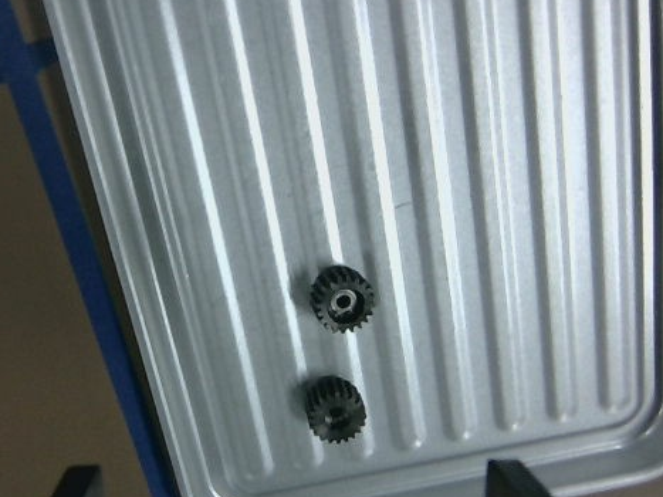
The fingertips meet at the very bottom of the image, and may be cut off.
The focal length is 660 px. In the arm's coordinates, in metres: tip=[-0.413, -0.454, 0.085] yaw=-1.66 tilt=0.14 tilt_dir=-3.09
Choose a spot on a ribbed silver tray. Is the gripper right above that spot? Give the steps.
Ribbed silver tray: at (401, 93)
Going straight down, the gripper lands at: (268, 341)
Gap right in the image ≈ 0.044 m
Gap up in the image ≈ 0.089 m
Image right, in the arm's axes = (cos(yaw), sin(yaw)) = (cos(-1.66), sin(-1.66)) = (-0.089, -0.996)
Image up, in the arm's axes = (-sin(yaw), cos(yaw)) = (0.996, -0.089)
Move = gap right × image right + gap up × image up = 0.044 × (-0.089, -0.996) + 0.089 × (0.996, -0.089) = (0.085, -0.052) m
New position = tip + move = (-0.413, -0.454) + (0.085, -0.052) = (-0.328, -0.506) m
Length of the move = √(0.085² + (-0.052)²) = 0.100 m
Lined up (within 0.02 m)? 0.100 ≥ 0.02, so no
